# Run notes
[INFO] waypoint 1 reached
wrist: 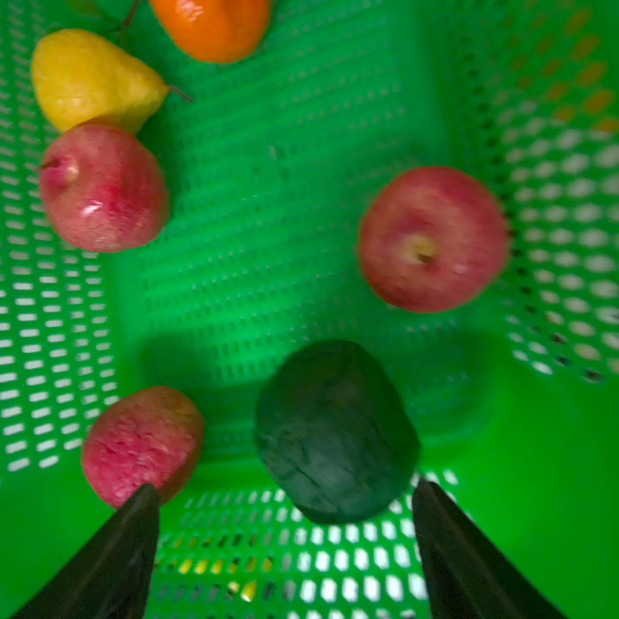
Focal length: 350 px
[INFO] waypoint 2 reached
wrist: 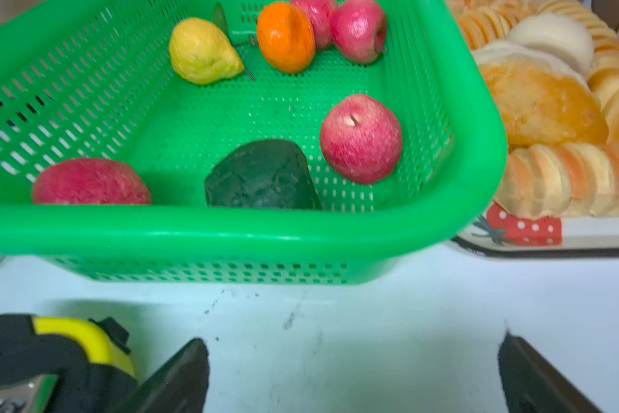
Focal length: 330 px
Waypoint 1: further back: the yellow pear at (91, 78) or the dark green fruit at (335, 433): The yellow pear
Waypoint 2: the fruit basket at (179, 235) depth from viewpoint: 10.0 centimetres
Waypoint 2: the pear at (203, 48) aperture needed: 5.4 centimetres
